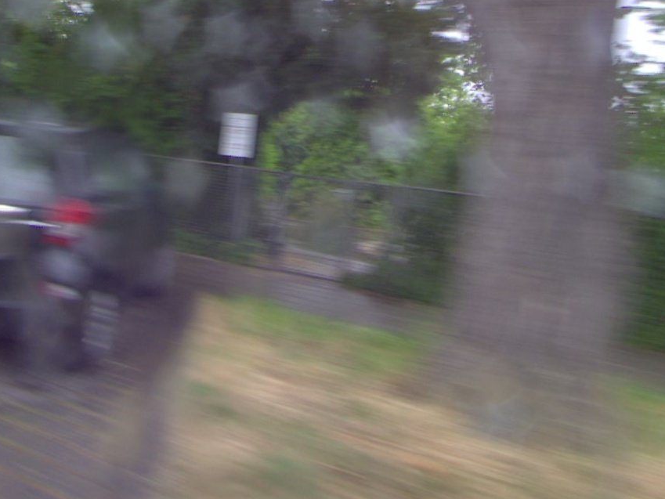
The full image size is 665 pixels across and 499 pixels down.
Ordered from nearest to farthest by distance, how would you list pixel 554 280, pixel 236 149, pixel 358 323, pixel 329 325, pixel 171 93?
pixel 554 280 → pixel 329 325 → pixel 358 323 → pixel 236 149 → pixel 171 93

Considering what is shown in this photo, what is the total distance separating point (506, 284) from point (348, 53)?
7.25 meters

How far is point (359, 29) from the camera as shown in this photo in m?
9.43

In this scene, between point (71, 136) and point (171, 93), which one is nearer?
point (171, 93)

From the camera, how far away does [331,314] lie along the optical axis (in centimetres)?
766

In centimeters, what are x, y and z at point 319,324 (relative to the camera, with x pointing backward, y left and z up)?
(-680, 12, -62)

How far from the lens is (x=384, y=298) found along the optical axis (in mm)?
9164

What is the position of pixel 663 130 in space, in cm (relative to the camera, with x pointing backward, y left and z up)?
(-981, -407, 143)

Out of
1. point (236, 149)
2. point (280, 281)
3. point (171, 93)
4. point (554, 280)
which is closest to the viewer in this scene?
point (554, 280)

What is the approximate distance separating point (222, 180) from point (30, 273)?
6.87 m

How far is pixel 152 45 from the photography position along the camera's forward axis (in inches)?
465

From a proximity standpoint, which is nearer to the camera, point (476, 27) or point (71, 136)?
point (476, 27)

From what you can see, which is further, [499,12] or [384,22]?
[384,22]

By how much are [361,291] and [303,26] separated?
3353mm

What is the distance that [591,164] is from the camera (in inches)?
161

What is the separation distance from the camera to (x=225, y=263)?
10219 mm

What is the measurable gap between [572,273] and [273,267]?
6273 millimetres

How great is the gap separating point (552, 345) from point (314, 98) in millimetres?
7964

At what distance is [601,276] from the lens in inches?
165

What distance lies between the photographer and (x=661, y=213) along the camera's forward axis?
791 centimetres

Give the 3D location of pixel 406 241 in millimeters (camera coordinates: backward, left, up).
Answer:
(-9334, -871, 93)

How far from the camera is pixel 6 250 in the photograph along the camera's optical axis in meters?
4.43

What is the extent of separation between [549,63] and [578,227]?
0.84 m
